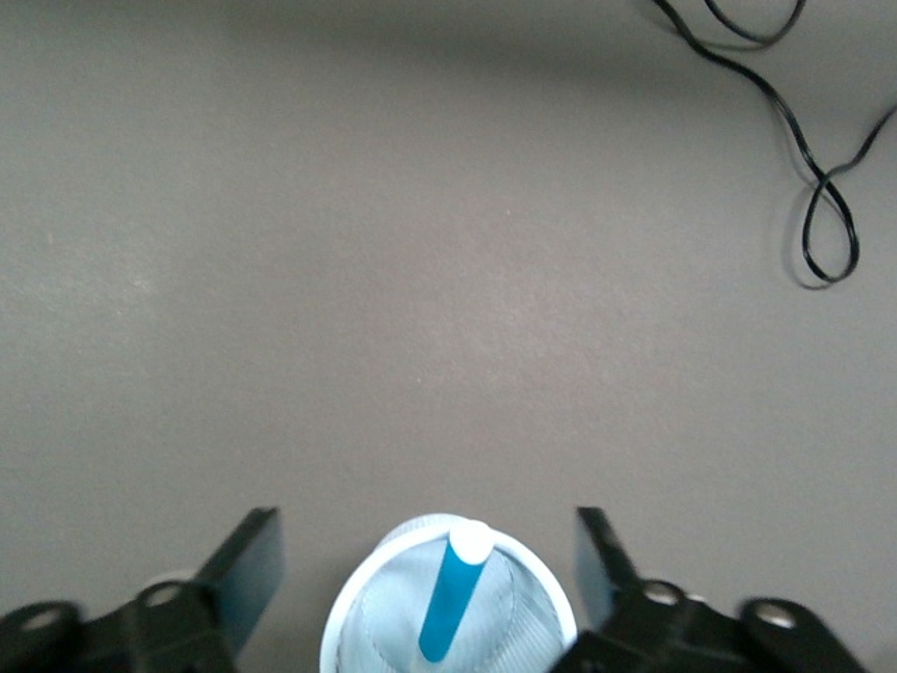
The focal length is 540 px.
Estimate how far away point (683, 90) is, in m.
0.36
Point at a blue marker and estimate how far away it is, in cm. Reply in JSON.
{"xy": [471, 540], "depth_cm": 17.4}
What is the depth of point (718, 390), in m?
0.32
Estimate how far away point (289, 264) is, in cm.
30.6
